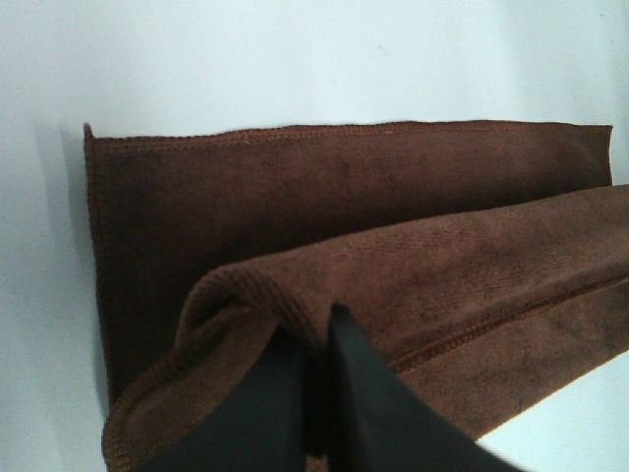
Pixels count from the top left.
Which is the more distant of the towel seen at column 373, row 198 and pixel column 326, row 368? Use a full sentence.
Of the towel seen at column 373, row 198 and pixel column 326, row 368, the more remote from the camera is the towel seen at column 373, row 198.

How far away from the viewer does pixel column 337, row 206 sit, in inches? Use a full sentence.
Pixel column 337, row 206 lies at roughly 8.1 in from the camera.

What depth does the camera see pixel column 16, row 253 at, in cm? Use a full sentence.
Seen from the camera, pixel column 16, row 253 lies at a depth of 14.5 cm.

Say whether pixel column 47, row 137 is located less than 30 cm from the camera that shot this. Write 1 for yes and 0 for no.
1

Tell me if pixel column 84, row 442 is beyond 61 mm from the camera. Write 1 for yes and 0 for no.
1

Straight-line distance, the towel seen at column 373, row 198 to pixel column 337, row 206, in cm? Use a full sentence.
Taking depth into account, the towel seen at column 373, row 198 and pixel column 337, row 206 are 2.0 cm apart.

